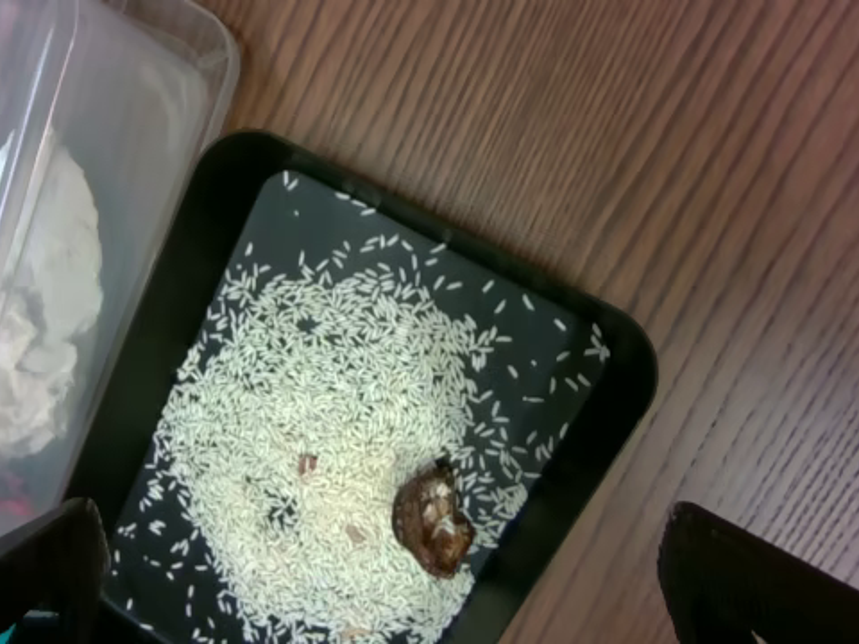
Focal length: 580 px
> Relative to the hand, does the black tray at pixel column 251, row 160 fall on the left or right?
The lateral correction needed for the black tray is to the left.
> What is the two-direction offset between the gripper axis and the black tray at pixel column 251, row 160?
Aligning the claw with the black tray at pixel column 251, row 160 in the gripper's frame takes 5.4 centimeters to the left and 3.1 centimeters up.
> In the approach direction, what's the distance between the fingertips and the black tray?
The black tray lies ahead of the gripper tips, along the gripper axis, by 17.5 centimeters.
